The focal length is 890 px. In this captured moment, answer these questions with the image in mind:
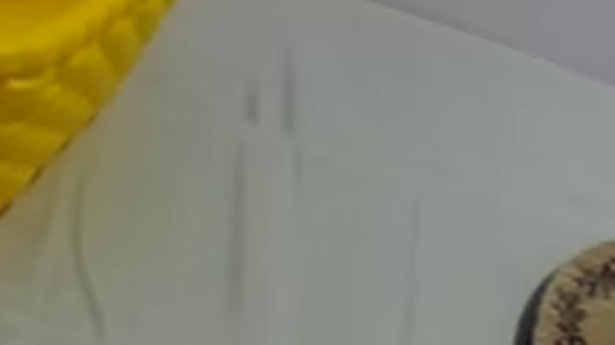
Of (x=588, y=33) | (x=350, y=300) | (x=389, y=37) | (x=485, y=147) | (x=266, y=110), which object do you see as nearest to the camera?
(x=350, y=300)

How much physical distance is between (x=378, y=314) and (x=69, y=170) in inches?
6.75

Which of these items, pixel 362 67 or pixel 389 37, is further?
pixel 389 37

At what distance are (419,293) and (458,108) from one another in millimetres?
210

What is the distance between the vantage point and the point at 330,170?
1.680 feet

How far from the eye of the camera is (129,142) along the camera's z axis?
0.474 metres

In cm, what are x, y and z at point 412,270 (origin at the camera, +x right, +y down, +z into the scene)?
(5.5, 5.2, 46.2)

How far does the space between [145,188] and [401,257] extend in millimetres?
139

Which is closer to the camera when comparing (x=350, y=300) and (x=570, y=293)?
(x=350, y=300)

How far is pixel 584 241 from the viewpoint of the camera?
0.540 metres

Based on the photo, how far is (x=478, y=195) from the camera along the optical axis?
54.1 centimetres

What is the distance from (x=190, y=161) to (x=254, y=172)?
1.42 inches

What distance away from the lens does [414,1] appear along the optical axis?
711 mm

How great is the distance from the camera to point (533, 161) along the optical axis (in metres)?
0.600

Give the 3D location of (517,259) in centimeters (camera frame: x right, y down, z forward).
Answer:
(12.2, 4.9, 50.1)

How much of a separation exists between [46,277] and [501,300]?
238 millimetres

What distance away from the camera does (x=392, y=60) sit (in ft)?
2.114

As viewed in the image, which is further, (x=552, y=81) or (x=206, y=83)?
(x=552, y=81)

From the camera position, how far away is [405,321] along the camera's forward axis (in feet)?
1.410

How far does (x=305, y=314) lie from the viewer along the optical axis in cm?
41.0

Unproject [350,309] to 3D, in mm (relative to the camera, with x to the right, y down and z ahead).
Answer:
(21, 66, 424)

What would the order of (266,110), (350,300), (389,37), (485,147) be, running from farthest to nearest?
(389,37), (485,147), (266,110), (350,300)
